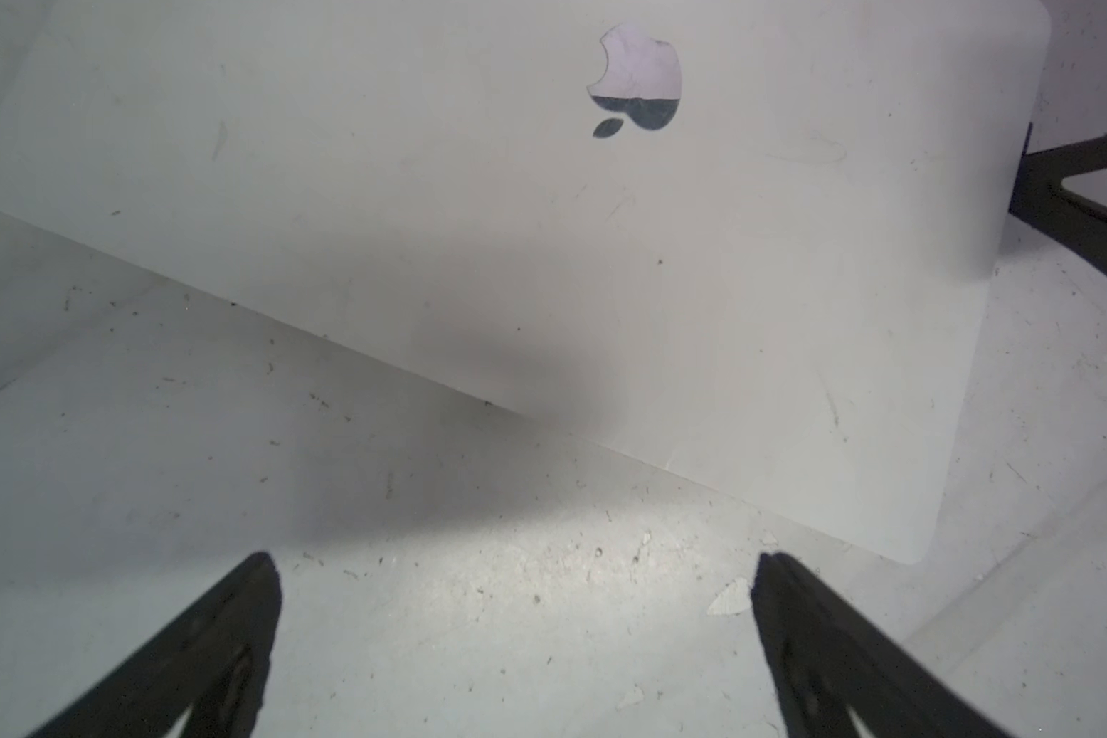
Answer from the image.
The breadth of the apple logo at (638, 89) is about 1.0 in.
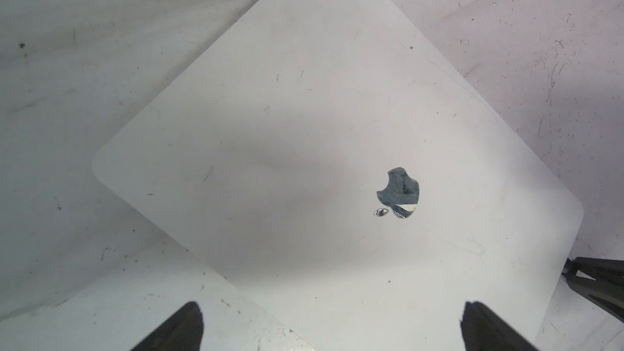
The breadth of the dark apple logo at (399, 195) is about 1.0 in.
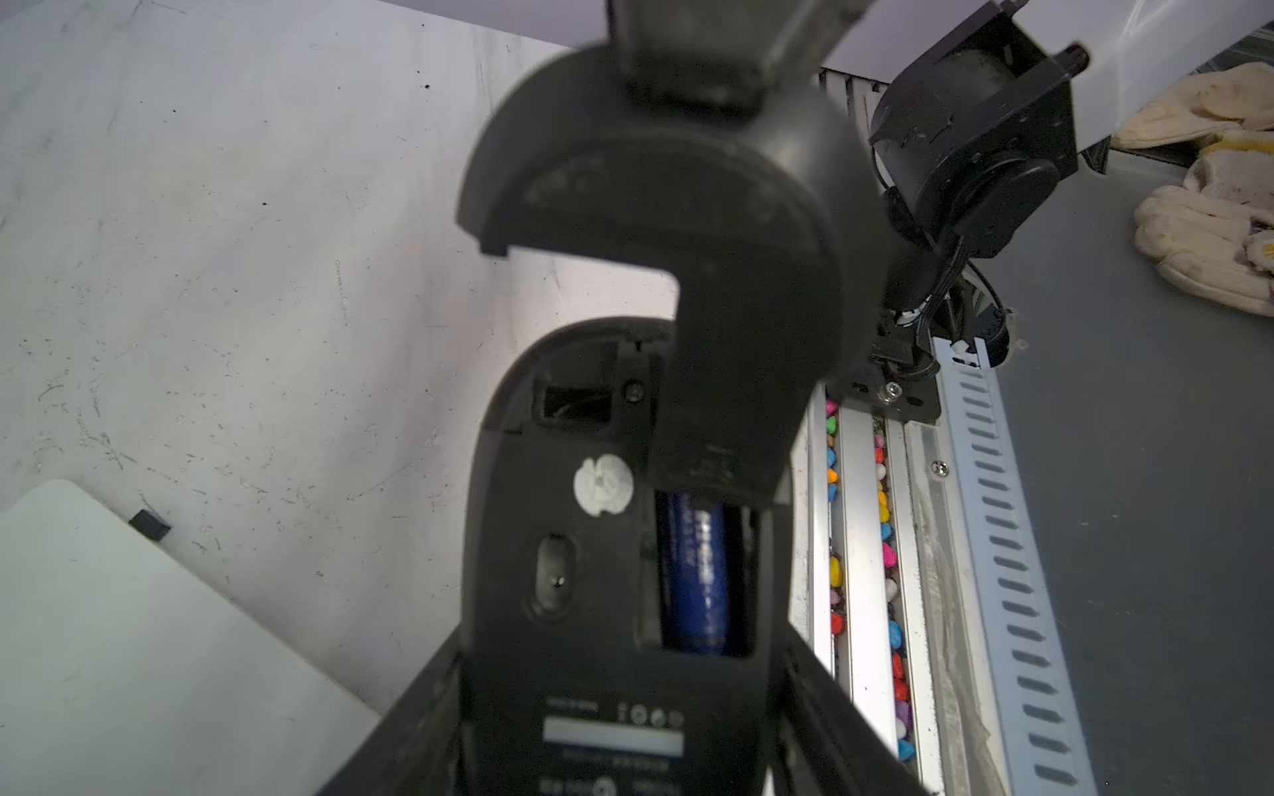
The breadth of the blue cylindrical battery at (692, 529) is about 0.4 in.
